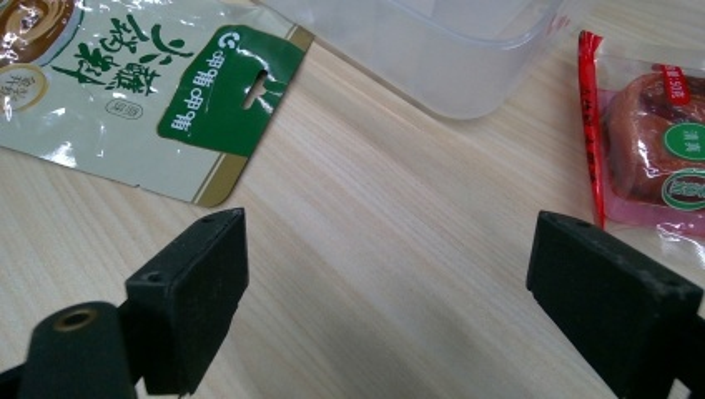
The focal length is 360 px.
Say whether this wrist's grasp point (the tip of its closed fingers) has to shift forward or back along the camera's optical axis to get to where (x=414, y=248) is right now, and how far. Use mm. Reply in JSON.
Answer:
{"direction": "forward", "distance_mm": 29}

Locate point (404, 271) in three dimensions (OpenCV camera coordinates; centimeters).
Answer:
(2.0, 2.7, 13.7)

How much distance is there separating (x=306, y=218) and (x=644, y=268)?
4.30 inches

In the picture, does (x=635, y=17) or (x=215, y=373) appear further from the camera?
(x=635, y=17)

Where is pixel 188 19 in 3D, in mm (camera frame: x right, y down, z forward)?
(-87, -96, 191)

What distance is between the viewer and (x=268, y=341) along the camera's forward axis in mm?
125

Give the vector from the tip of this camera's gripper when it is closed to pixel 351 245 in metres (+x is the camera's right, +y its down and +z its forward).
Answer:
(-0.009, 0.011, 0.029)

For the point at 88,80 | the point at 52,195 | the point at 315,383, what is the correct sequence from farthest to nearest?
the point at 88,80, the point at 52,195, the point at 315,383

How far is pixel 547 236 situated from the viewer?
0.085 metres

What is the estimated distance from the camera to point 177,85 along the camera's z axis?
0.572 ft

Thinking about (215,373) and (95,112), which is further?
(95,112)

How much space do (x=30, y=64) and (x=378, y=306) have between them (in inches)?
7.94

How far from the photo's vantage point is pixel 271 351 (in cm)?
12.3

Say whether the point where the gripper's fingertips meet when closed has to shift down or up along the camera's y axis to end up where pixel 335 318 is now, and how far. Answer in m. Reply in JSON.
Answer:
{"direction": "down", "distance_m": 0.036}

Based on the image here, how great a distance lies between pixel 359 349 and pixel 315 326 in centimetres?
1.8

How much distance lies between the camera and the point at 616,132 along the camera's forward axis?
0.147m

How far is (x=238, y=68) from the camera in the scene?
0.179 metres

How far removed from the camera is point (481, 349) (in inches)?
4.86

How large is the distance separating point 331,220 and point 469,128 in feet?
0.260

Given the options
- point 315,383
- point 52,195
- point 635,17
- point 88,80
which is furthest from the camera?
point 635,17

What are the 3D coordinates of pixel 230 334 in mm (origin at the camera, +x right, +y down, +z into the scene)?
(-42, 47, 125)

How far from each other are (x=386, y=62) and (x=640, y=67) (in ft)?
0.443

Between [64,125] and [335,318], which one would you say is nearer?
[335,318]

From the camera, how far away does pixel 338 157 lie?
0.162 m

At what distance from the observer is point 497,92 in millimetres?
151

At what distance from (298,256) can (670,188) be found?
0.461 ft

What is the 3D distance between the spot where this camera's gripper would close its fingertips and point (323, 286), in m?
0.039
